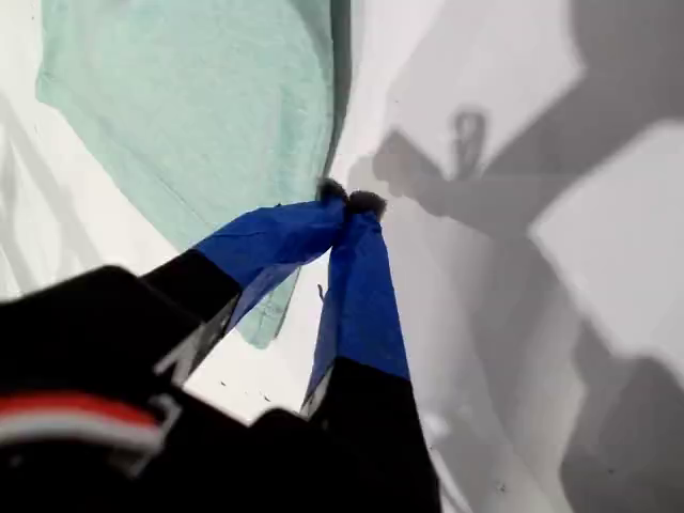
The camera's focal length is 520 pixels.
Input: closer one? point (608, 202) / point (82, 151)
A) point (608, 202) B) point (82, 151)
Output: A) point (608, 202)
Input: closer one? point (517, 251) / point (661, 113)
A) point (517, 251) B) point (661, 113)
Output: B) point (661, 113)
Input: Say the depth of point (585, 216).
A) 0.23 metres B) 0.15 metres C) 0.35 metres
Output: B) 0.15 metres
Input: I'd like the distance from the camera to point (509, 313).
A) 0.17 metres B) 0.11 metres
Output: A) 0.17 metres
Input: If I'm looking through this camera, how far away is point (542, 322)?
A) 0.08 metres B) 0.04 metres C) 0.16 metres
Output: C) 0.16 metres
